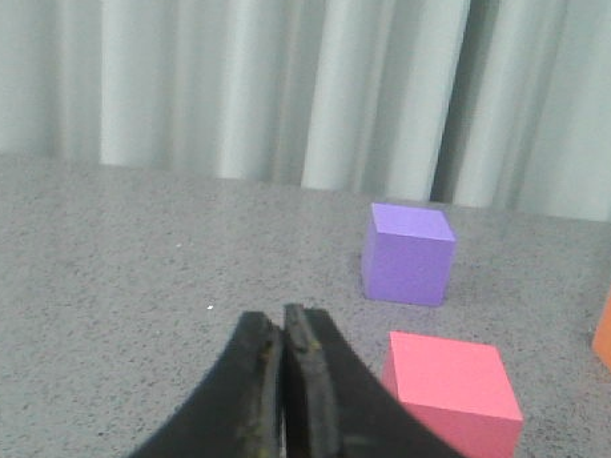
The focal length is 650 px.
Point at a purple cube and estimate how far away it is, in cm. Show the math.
Pixel: (410, 241)
Opposite edges: (402, 301), (414, 208)
Size in the image = √((414 − 402)² + (301 − 208)²) = 94 px
Physical size ≈ 7.6 cm
Depth = focal length × physical size / size in the image = 650 × 7.6 / 94 = 52.6 cm
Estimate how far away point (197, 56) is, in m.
0.707
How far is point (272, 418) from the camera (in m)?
0.090
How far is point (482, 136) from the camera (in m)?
0.718
